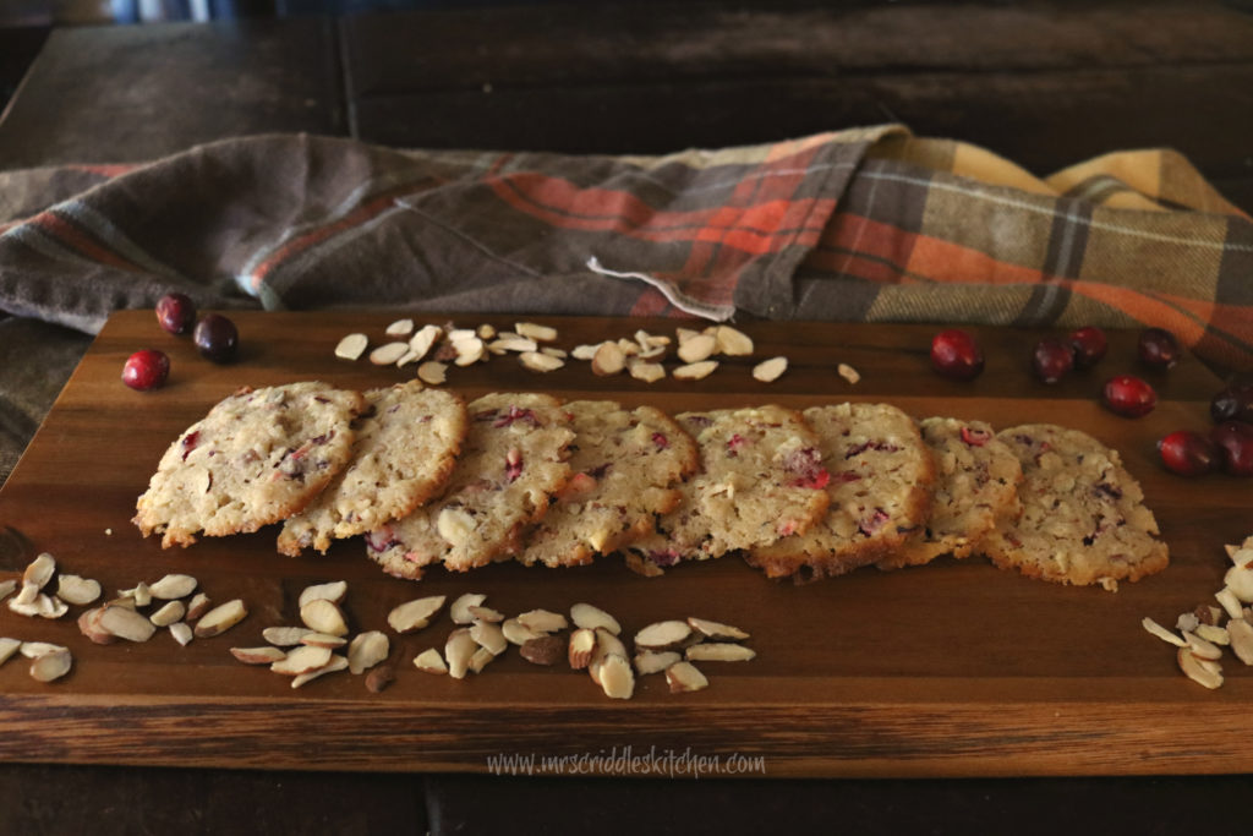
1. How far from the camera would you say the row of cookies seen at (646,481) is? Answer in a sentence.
The row of cookies seen at (646,481) lies at roughly 19.8 in from the camera.
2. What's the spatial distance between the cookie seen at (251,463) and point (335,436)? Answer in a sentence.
The vector from the cookie seen at (251,463) to point (335,436) has a length of 1.0 in.
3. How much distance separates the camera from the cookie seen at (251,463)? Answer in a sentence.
The camera sees the cookie seen at (251,463) at a depth of 19.8 in.
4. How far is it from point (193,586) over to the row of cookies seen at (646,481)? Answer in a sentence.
From point (193,586) to the row of cookies seen at (646,481) it is 5.2 in.
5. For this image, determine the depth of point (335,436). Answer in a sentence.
The camera sees point (335,436) at a depth of 20.0 in.
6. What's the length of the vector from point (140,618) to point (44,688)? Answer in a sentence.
The distance of point (140,618) from point (44,688) is about 1.2 in.
